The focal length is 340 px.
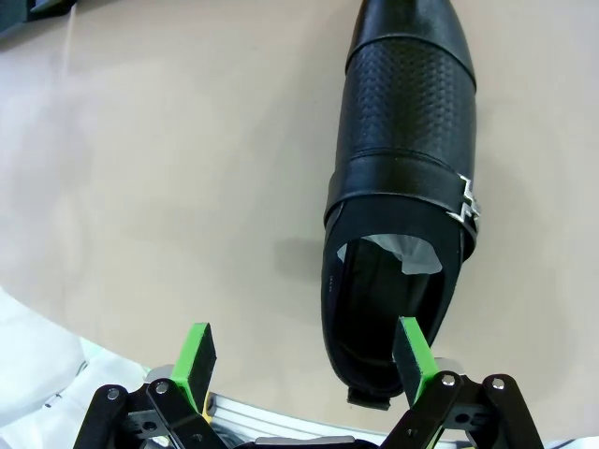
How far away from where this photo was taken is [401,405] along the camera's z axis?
11.07 inches

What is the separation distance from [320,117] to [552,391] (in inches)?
13.09

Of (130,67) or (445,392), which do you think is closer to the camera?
(445,392)

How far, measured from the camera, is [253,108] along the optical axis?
0.800 feet

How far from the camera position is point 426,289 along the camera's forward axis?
17.3 centimetres

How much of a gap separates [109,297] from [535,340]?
17.03 inches

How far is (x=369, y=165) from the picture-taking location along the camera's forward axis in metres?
0.16

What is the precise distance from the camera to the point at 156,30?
0.801 feet

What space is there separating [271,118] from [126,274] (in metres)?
0.22

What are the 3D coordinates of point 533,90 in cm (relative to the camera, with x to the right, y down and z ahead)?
(16.7, -10.1, 18.8)

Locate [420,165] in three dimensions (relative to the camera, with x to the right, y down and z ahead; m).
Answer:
(0.057, -0.032, 0.152)

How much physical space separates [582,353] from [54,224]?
58.4 cm

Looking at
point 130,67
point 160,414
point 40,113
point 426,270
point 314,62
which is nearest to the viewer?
point 160,414

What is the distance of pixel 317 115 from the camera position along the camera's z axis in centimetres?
23.4

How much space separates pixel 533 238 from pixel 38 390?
0.66 m

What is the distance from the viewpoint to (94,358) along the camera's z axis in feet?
1.67

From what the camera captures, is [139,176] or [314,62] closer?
[314,62]

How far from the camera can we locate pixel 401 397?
0.916 ft

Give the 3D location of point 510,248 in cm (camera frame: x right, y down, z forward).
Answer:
(15.9, 1.3, 22.3)

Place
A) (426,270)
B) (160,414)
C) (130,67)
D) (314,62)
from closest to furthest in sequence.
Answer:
1. (160,414)
2. (426,270)
3. (314,62)
4. (130,67)

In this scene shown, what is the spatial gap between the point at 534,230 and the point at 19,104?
576mm

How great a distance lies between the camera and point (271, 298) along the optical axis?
0.28 meters

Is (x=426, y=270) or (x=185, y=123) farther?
(x=185, y=123)
